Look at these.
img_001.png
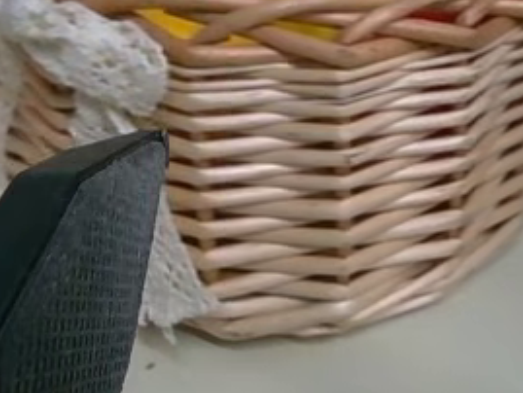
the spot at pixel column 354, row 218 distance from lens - 20.2 centimetres.
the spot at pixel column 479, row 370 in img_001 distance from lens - 21.3 centimetres.
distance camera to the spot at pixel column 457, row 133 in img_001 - 19.6 centimetres.
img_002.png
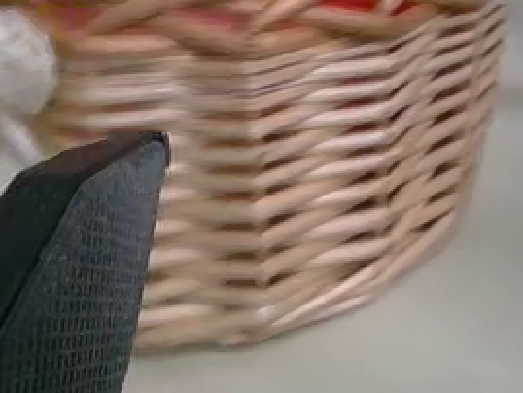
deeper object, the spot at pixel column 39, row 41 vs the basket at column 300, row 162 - The basket at column 300, row 162.
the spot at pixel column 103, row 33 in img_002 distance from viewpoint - 15.8 centimetres.
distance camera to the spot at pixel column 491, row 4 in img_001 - 17.5 centimetres.
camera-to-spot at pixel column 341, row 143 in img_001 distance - 18.5 centimetres.
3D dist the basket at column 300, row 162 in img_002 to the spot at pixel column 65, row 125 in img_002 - 5.4 centimetres.
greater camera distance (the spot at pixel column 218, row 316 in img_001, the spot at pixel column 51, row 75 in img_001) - The spot at pixel column 218, row 316 in img_001.
